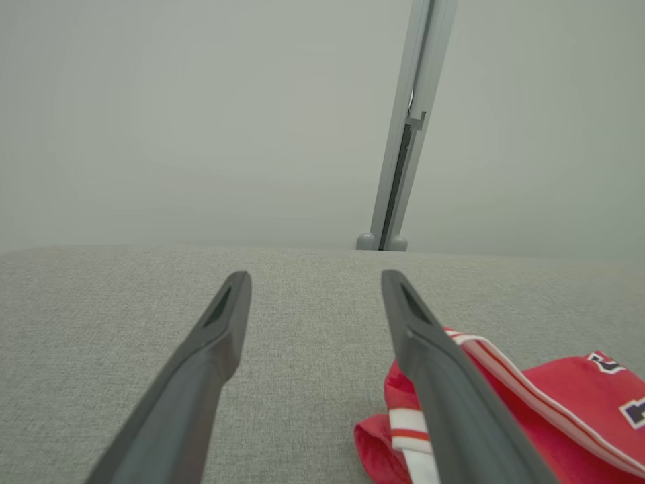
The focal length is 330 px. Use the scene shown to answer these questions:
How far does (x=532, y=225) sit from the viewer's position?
762 mm

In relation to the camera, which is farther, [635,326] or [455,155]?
[455,155]

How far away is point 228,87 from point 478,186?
541 millimetres

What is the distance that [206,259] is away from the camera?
36.9 cm

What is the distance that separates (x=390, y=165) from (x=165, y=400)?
2.220ft

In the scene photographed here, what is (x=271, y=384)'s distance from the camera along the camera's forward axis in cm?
21.7

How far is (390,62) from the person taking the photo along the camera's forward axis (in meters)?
0.598

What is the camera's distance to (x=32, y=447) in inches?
6.62

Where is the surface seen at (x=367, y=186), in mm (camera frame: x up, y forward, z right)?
(118, 704, 97)

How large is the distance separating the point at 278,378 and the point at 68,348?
6.16 inches

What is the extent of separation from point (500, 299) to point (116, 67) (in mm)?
689

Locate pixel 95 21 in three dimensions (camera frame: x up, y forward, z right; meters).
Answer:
(0.362, 0.534, -0.370)

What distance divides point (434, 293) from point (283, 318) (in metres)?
0.157

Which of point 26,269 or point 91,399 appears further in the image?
point 26,269

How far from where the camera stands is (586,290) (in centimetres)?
37.2

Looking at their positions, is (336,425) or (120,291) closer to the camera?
(336,425)

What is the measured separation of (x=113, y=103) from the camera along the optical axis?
0.592 metres

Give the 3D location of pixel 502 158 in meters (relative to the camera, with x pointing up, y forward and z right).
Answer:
(0.174, 0.685, 0.378)

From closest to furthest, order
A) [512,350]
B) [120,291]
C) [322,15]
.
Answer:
[512,350] → [120,291] → [322,15]

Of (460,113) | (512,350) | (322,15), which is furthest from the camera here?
(460,113)

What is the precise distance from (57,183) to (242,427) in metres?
0.701

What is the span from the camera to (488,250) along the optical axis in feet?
2.585

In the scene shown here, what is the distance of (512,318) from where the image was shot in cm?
30.1
